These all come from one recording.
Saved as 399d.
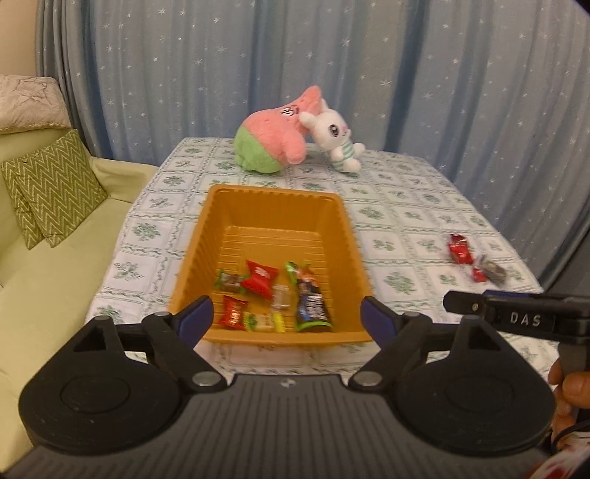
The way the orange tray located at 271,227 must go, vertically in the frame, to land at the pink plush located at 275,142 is up.
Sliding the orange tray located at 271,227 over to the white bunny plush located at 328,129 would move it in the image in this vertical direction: up.
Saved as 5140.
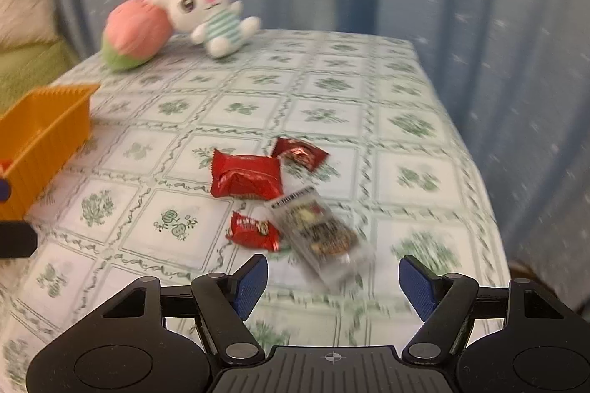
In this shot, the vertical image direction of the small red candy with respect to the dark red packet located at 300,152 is down.
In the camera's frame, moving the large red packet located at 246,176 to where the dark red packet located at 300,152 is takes 3.9 cm right, 2.3 cm up and 4.2 cm forward.
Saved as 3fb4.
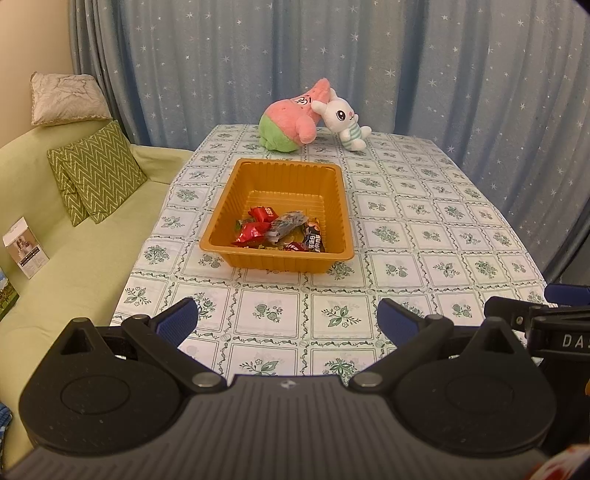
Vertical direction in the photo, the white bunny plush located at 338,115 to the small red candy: down.
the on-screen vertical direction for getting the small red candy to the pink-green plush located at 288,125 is up
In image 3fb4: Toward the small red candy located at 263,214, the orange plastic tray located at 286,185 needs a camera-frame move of 3.8 cm left, 6.7 cm down and 10.1 cm back.
